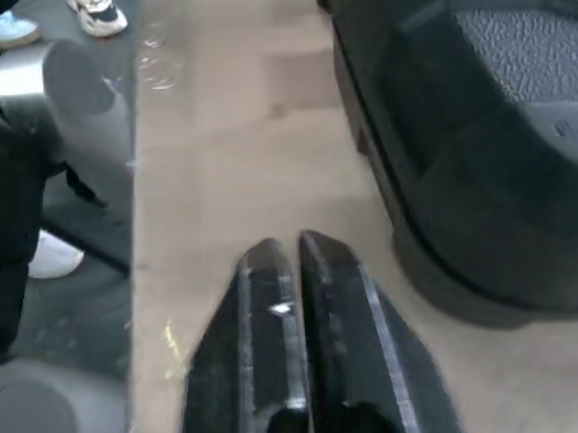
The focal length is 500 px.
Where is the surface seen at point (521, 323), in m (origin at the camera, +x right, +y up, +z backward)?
(0.057, -0.026, -0.131)

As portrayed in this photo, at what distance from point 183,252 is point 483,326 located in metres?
0.084

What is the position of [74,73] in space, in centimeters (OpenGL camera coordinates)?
(-15.7, 10.5, -34.9)

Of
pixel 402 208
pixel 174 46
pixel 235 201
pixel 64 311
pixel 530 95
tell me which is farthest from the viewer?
pixel 64 311

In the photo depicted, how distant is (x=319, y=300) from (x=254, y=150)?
0.337 feet

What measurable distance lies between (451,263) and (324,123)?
7.3 cm

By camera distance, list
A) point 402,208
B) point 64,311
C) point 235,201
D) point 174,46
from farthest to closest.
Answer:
1. point 64,311
2. point 174,46
3. point 235,201
4. point 402,208

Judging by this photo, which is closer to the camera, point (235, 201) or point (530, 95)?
point (530, 95)

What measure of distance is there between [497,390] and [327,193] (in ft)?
0.233

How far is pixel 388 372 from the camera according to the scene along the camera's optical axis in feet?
0.208

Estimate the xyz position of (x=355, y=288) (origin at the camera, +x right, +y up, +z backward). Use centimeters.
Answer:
(0.9, -1.1, -7.5)

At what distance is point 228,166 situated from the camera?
16.7cm

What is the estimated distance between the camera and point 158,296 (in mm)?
139

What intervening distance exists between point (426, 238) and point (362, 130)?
0.046m

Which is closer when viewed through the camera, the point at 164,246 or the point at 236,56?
the point at 164,246

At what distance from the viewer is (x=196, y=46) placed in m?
0.195

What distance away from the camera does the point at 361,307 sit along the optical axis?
72mm

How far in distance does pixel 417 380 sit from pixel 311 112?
5.03 inches

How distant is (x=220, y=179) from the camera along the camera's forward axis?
16.4 cm

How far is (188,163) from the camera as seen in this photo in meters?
0.167

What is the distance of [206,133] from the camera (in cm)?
17.4

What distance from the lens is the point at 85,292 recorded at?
846mm

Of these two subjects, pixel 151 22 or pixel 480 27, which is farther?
pixel 151 22
